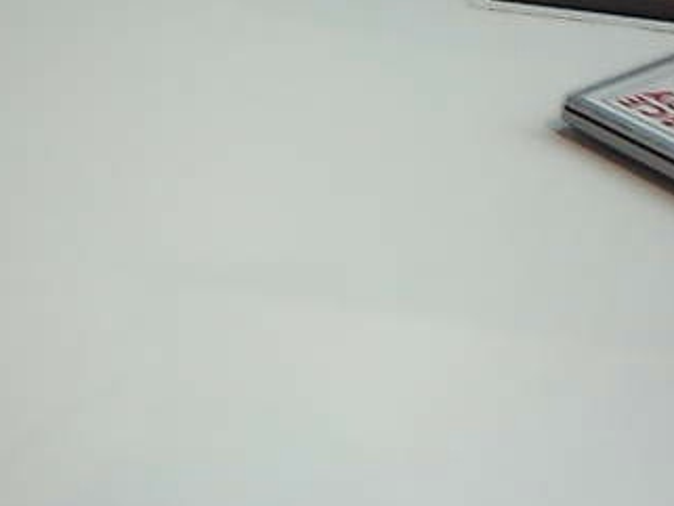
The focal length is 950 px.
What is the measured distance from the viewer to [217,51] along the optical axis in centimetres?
52.6

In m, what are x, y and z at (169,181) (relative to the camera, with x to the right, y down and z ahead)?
(-0.074, -0.031, 0.412)

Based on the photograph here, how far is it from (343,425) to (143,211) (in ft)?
0.441

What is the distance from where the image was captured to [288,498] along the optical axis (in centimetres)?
28.6

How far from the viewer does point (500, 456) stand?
0.314 meters

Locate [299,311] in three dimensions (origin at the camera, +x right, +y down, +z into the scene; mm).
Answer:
(-14, 22, 355)

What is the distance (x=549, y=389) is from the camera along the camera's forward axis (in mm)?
343

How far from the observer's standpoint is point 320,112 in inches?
19.13

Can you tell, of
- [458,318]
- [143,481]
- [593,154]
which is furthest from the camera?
[593,154]

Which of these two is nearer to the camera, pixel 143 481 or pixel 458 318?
pixel 143 481

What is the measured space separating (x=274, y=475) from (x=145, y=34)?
12.61 inches

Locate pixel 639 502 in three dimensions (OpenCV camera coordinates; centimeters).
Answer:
(9.0, 7.5, 30.9)

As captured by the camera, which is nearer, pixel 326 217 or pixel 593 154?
pixel 326 217

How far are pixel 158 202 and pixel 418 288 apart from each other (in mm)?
114

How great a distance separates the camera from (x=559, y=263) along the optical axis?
0.406 meters

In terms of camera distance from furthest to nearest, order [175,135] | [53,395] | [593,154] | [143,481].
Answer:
[593,154]
[175,135]
[53,395]
[143,481]

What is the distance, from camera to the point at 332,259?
384 millimetres

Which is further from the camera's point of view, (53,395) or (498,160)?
(498,160)

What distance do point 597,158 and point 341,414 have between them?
0.234 meters

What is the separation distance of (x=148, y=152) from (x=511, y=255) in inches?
6.54

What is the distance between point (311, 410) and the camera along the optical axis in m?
0.316

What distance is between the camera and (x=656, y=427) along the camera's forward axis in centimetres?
33.7

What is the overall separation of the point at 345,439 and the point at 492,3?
0.419 m
